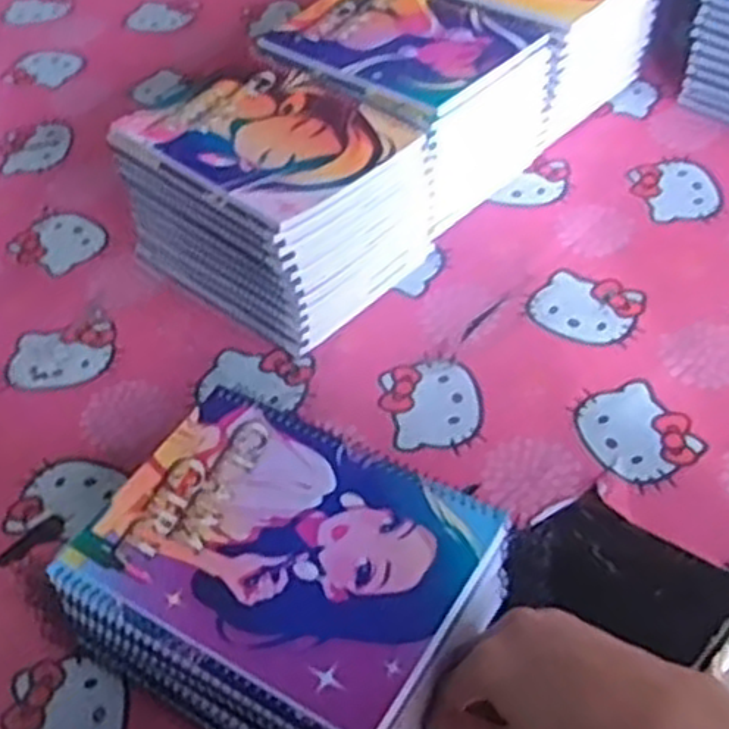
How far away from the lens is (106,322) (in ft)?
2.53

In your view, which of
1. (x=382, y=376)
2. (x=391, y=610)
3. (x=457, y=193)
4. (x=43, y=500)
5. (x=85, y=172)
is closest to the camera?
(x=391, y=610)

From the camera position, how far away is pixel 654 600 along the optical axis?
1.923ft

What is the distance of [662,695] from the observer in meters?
0.43

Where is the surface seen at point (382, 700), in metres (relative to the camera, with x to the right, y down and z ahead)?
(0.009, 0.159, 0.455)

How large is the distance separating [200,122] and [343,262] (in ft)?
0.54

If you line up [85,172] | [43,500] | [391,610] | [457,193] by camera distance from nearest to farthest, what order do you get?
1. [391,610]
2. [43,500]
3. [457,193]
4. [85,172]

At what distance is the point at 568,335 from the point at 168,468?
13.24 inches

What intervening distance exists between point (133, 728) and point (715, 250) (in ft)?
1.91

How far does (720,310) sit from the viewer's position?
2.471 feet

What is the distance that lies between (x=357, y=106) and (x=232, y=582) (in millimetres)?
410

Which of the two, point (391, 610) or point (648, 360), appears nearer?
point (391, 610)

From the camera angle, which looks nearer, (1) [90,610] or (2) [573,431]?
(1) [90,610]

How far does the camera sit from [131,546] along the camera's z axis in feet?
1.70

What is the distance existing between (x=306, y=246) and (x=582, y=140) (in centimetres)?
36.9

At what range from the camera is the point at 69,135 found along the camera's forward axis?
3.199ft

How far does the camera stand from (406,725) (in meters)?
0.48

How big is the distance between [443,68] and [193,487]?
423mm

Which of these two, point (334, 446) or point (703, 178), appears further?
point (703, 178)

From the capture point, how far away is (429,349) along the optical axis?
738 mm

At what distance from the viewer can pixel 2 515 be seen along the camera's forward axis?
2.115ft

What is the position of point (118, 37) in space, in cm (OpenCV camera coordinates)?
(-28.4, -37.6, 111.4)

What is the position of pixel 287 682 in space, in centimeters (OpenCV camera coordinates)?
(-3.7, 15.3, 46.1)
